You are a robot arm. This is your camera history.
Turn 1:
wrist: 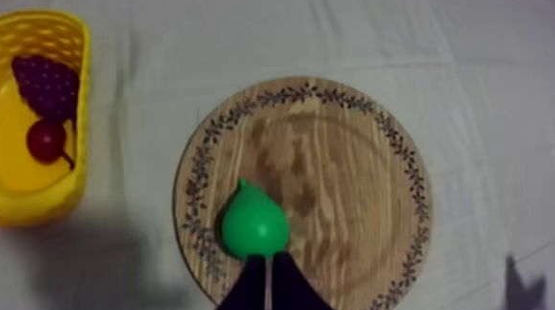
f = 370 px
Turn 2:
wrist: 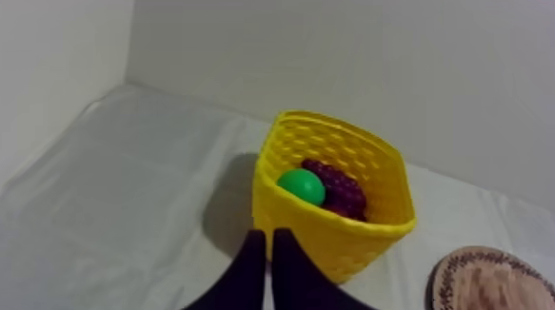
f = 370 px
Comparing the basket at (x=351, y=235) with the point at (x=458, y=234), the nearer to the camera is the basket at (x=351, y=235).
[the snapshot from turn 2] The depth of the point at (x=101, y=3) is 0.532 m.
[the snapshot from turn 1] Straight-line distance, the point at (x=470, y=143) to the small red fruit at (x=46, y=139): 0.596 m.
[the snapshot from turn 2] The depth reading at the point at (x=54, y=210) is 0.403 m.
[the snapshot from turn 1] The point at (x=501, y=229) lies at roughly 0.496 m from the camera.
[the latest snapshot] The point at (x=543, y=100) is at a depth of 0.649 m.
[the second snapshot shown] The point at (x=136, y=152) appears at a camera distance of 0.545 m.
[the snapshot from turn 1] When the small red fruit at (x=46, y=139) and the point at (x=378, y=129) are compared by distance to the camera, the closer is the small red fruit at (x=46, y=139).
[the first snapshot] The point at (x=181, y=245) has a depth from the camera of 0.407 m.
